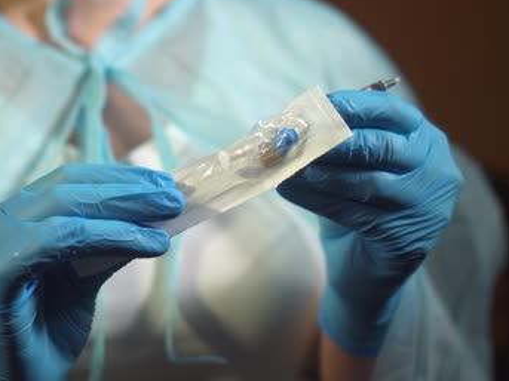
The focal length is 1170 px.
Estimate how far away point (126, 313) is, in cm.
78.1
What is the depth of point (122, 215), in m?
0.646
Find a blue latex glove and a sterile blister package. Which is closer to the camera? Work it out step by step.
Blue latex glove: at (374, 211), depth ≈ 70.8 cm
Sterile blister package: at (258, 159), depth ≈ 63.6 cm
Depths: 63.6 < 70.8
Closer: sterile blister package
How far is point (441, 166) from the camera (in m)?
0.727
